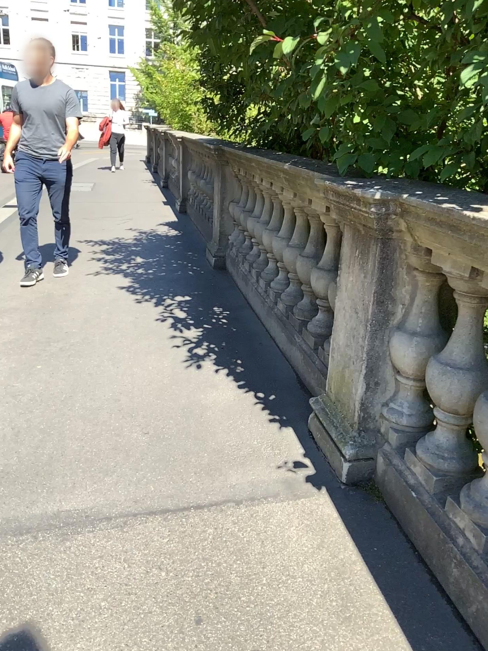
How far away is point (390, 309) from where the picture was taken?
1880 mm

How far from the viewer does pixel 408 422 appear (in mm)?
1922

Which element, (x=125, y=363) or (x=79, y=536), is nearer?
(x=79, y=536)

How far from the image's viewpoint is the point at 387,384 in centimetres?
196

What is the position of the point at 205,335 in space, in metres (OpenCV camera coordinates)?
(-0.24, 0.06, 3.40)

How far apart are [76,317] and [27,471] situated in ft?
5.47

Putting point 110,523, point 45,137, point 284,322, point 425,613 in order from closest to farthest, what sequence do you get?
1. point 425,613
2. point 110,523
3. point 284,322
4. point 45,137

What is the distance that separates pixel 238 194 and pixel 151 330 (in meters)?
1.56

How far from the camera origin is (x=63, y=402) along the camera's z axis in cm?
256

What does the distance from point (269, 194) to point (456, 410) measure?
7.46ft

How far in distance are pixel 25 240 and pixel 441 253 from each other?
11.8ft

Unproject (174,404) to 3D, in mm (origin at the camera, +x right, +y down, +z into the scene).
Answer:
(-326, 372, 2568)

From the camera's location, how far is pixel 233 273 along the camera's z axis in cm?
463

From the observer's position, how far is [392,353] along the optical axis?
75.9 inches

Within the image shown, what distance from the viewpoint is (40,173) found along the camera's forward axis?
416cm

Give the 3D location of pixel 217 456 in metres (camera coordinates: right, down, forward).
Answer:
(-0.10, 0.52, 2.19)

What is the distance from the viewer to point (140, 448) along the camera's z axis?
223 centimetres

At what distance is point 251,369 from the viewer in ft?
9.71

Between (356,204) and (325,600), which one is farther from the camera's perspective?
(356,204)

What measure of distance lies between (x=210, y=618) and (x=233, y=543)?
0.28 meters

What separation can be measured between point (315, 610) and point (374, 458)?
1.97ft

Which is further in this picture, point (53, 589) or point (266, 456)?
point (266, 456)

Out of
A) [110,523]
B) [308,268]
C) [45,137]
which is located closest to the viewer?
[110,523]
